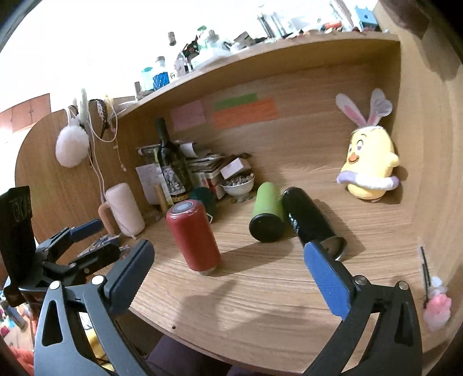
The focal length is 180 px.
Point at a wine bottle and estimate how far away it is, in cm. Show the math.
Position in the image: (171, 161)
Edges: (158, 163), (182, 154)
Size in the image = sqrt((182 - 158)**2 + (163 - 154)**2) = 26 px
True size ~ 7.3 cm
Depth = focal length * true size / size in the image = 180 * 7.3 / 26 = 50.5 cm
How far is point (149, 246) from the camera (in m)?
0.102
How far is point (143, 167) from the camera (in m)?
0.564
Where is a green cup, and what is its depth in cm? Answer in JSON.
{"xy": [267, 222], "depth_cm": 31.7}
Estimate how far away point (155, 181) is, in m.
0.575
